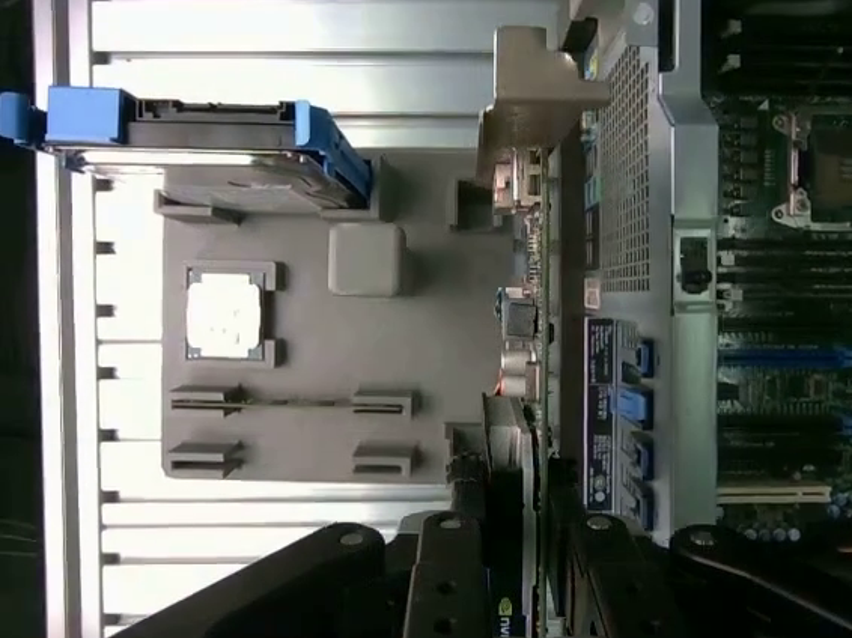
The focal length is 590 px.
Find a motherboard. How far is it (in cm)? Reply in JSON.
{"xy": [840, 273], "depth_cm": 36.2}
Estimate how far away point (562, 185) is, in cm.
36.4
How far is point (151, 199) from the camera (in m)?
0.375
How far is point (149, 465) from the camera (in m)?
0.380
